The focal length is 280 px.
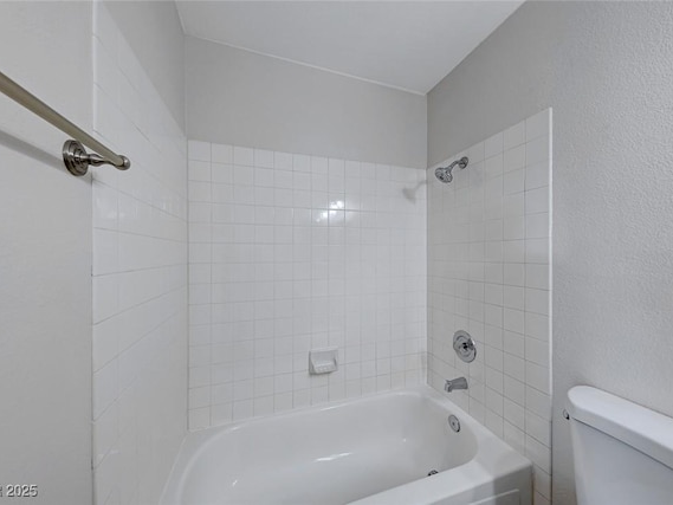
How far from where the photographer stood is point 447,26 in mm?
1292

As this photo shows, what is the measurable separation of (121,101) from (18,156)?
0.40m

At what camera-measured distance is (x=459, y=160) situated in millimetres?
1476

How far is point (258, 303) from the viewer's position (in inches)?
59.9

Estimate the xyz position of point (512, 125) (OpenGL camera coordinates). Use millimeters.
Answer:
(788, 563, -1196)

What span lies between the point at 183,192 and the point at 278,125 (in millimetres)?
617

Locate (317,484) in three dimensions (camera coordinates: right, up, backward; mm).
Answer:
(-93, -1211, -1454)

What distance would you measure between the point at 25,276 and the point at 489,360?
1570 millimetres

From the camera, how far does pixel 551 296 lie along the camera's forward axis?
1013 millimetres

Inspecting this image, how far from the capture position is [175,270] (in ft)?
3.98

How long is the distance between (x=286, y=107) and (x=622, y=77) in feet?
4.66

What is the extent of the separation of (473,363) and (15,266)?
5.36 feet

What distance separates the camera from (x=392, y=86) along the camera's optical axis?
1762 millimetres

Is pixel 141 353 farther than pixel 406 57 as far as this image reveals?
No

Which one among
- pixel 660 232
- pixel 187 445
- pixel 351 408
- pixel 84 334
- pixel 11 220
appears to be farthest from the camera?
pixel 351 408

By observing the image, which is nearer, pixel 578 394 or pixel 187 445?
pixel 578 394

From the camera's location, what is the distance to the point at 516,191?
1.17 meters

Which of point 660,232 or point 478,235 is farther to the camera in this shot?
point 478,235

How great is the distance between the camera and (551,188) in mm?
1028

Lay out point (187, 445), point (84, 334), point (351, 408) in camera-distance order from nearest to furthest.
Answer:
point (84, 334), point (187, 445), point (351, 408)

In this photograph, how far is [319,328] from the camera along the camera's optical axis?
1618 millimetres

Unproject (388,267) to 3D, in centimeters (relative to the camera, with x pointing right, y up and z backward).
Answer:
(34, -10, -175)

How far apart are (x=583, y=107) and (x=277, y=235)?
1.40 m
